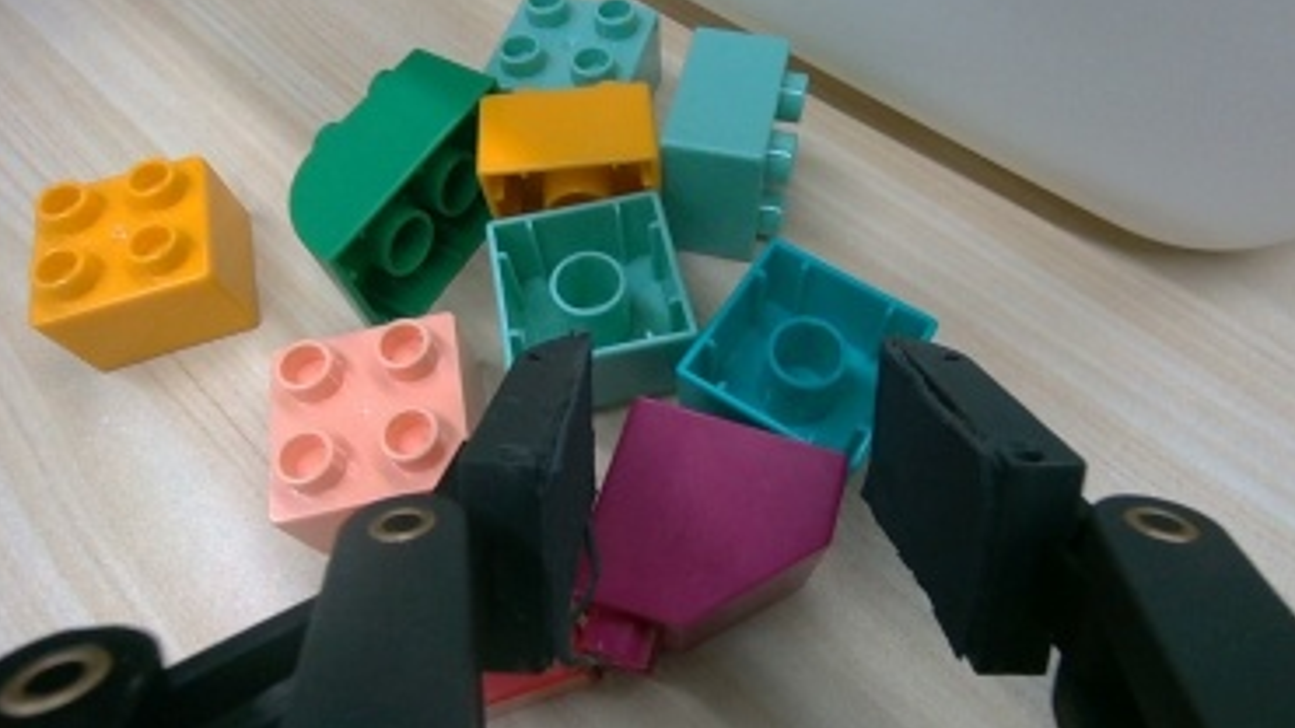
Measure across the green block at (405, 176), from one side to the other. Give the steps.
True size ≈ 3.5 cm
Edge pixels: (345, 116), (476, 247)
Size in pixels = sqrt((476 - 345)^2 + (247 - 116)^2) = 185 px
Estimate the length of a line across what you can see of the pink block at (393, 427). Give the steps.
True size ≈ 3.0 cm
Edge pixels: (272, 452), (467, 413)
Size in pixels = sqrt((467 - 272)^2 + (452 - 413)^2) = 199 px
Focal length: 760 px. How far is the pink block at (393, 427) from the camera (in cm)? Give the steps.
Distance = focal length * true size / size in pixels = 760 * 3.0 / 199 = 11.5 cm
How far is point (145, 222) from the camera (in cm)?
14.3
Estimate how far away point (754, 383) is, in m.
0.14
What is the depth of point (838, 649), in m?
0.12
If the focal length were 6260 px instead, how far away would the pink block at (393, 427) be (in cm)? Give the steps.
Distance = focal length * true size / size in pixels = 6260 * 3.0 / 199 = 94.4 cm
